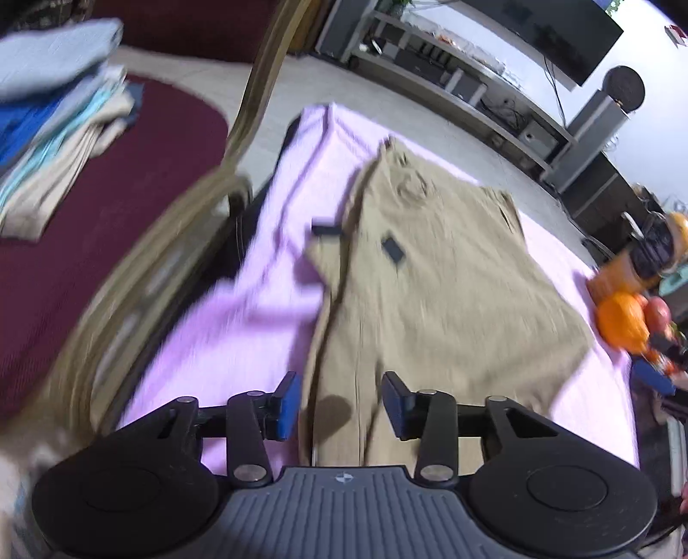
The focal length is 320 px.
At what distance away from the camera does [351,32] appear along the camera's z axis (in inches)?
59.09

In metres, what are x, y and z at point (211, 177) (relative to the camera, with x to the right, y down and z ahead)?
(-0.114, -0.108, 0.241)

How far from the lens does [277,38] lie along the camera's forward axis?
225 millimetres

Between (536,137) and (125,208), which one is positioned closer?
(125,208)

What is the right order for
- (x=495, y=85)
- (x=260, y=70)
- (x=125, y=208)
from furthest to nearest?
1. (x=495, y=85)
2. (x=260, y=70)
3. (x=125, y=208)

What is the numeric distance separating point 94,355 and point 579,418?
465 millimetres

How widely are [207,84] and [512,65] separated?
6.448 ft

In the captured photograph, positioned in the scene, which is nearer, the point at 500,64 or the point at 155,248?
the point at 155,248

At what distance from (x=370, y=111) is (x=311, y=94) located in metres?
0.317

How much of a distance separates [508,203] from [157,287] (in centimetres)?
47.3

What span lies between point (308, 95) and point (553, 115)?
5.973ft

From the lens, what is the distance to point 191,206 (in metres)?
0.217

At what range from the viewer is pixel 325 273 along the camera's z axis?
23.5 cm

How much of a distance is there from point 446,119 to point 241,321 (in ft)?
7.374

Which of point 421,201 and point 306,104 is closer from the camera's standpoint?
point 421,201

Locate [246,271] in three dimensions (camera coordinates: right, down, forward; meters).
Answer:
(-0.072, -0.024, 0.221)

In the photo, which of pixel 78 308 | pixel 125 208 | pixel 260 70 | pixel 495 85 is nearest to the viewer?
pixel 78 308

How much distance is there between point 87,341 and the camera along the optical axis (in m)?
0.134

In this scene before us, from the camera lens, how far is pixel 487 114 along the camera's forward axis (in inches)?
69.07

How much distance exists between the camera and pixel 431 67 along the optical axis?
164.3 cm

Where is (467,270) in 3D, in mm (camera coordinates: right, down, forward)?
(116, -32, 288)

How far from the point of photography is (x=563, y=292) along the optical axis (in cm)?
42.0

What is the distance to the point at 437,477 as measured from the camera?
60 mm
